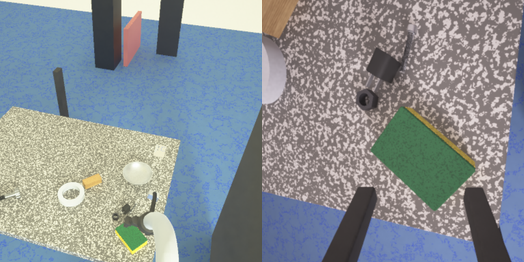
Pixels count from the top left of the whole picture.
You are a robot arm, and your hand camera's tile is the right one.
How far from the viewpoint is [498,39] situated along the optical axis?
6.50 inches

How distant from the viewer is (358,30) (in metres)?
0.244

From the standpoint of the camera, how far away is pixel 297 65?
0.301m

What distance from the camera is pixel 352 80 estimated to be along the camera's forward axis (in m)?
0.256

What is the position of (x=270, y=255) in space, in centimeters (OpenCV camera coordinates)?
(-124.4, 131.1, 192.1)

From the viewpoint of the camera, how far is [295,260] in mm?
1751

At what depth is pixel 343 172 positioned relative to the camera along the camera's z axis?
0.916ft

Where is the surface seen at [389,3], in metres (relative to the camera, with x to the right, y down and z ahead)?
(0.000, -0.162, 0.220)

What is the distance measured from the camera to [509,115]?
0.164 metres

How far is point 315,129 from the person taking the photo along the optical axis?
297mm

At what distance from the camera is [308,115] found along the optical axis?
301 mm

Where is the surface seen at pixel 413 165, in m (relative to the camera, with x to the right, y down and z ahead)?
(0.026, 0.041, 0.190)
